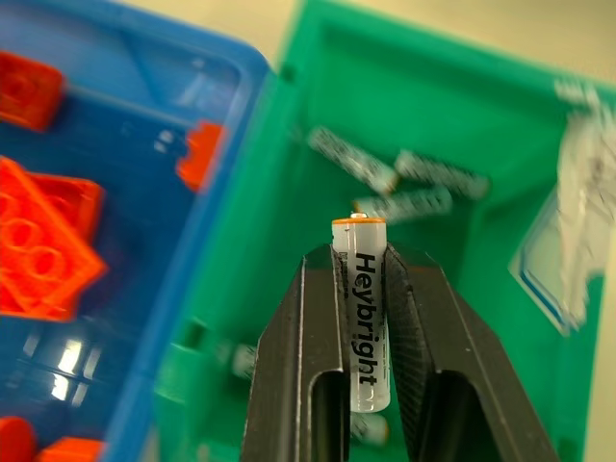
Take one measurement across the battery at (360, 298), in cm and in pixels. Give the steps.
Actual size ~ 4.8 cm
Endpoints: (358, 215), (363, 412)
Apparent size = sqrt((363 - 358)**2 + (412 - 215)**2) = 197 px
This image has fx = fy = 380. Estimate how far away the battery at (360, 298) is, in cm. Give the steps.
Depth = focal length * actual size / apparent size = 380 * 4.8 / 197 = 9.3 cm
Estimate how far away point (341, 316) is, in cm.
6.3
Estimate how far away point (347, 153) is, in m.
0.192
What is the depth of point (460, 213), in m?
0.195
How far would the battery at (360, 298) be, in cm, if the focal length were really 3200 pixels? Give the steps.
Depth = focal length * actual size / apparent size = 3200 * 4.8 / 197 = 78.0 cm
